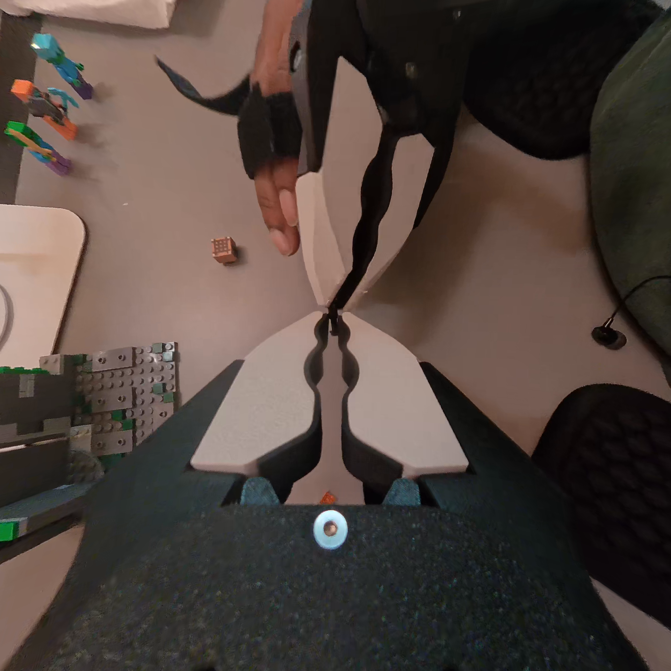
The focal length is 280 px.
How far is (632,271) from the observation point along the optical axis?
0.201 m

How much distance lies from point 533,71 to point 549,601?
0.358 metres

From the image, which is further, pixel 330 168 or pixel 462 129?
pixel 462 129

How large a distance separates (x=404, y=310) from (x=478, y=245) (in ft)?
0.274

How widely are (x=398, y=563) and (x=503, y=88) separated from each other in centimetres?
34.3

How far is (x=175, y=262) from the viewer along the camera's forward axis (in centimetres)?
24.4

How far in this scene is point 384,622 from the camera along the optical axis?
0.040 metres

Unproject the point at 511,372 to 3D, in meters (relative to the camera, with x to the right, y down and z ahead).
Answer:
(0.135, 0.028, 0.216)

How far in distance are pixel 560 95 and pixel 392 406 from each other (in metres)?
0.320

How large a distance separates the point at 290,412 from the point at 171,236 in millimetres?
244

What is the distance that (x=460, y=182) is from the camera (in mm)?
246

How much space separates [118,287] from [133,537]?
0.256 m

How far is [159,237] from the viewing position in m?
0.249

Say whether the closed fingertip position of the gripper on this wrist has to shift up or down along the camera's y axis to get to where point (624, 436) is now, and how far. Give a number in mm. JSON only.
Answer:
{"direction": "down", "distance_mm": 76}

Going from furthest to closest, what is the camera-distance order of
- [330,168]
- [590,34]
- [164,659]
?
1. [590,34]
2. [330,168]
3. [164,659]

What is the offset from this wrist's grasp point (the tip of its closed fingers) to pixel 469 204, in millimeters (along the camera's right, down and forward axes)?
(116, -103, 98)

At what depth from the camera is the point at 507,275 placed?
23.0 cm

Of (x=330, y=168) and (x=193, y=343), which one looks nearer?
(x=330, y=168)

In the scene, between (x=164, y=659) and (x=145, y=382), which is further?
(x=145, y=382)

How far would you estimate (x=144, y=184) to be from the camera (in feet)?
0.852

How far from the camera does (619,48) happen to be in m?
0.238

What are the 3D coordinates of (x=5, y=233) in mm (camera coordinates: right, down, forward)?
(-295, -91, 252)

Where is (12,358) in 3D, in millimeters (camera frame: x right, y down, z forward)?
(-264, 19, 230)

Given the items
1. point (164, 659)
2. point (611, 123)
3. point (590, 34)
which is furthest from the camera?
point (590, 34)

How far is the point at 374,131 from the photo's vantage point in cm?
11.8

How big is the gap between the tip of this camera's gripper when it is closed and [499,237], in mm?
181

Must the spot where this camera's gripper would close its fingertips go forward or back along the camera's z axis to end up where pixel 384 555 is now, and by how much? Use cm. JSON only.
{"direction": "back", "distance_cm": 9.8}
